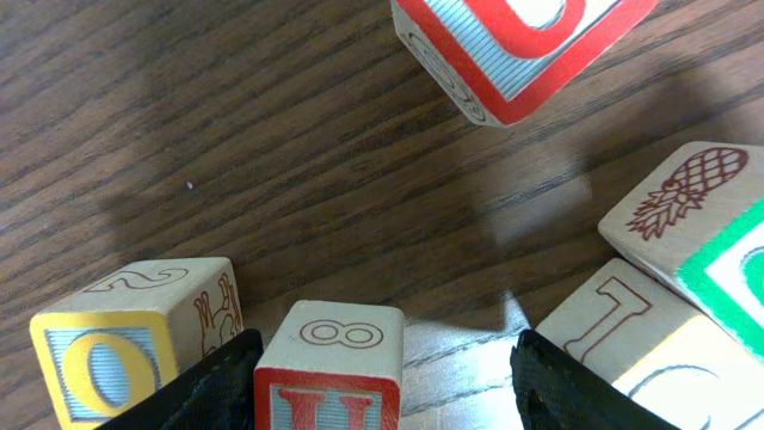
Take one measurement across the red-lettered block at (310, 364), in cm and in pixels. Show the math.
Real size ≈ 2.9 cm
Edges: (257, 364), (401, 364)
Size in pixels = 401 - 257 = 144 px
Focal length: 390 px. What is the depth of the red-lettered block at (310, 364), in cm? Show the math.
Distance from the camera = focal length × real size / size in pixels = 390 × 2.9 / 144 = 7.9 cm
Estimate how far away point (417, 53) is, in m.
0.084
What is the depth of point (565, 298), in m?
0.102
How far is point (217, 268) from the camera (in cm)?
9.7
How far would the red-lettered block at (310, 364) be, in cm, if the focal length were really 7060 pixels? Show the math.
Distance from the camera = focal length × real size / size in pixels = 7060 × 2.9 / 144 = 142.2 cm
